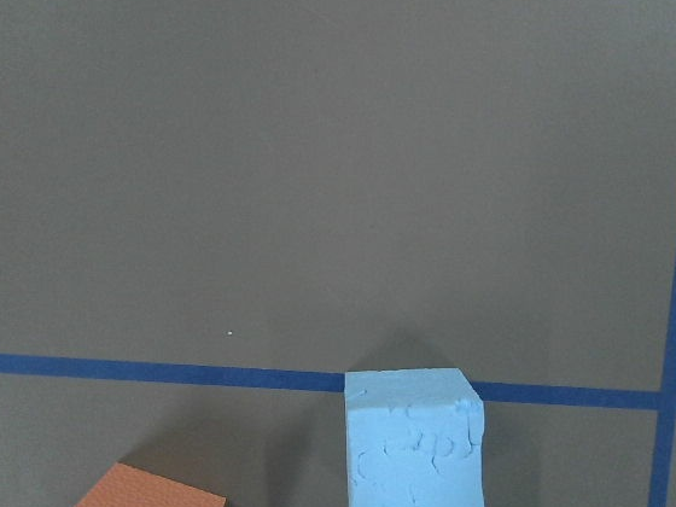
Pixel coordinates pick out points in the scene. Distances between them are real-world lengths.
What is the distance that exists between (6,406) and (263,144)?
0.613ft

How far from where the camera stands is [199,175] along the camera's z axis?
0.926 feet

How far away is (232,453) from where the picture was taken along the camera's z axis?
29.0cm

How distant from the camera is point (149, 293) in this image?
28.6cm

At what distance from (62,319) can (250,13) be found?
17.9cm

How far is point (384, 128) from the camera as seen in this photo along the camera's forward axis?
0.281 meters

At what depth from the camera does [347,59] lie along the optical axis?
0.915 feet

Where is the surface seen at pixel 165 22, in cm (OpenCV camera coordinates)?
(-8.4, -11.3, 27.8)

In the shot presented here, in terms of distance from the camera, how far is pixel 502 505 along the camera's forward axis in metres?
0.291

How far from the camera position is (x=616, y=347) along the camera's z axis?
0.940ft

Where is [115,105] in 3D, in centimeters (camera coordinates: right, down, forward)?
(-10.9, -7.3, 28.1)

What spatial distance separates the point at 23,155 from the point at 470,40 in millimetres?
228

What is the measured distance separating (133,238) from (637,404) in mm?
274

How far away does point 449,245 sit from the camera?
28.4 centimetres

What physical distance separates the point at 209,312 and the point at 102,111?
11.2cm

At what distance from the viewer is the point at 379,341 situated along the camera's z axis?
287 millimetres

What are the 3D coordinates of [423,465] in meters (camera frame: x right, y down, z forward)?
(0.035, 0.087, 0.226)

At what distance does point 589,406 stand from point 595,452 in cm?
2.5
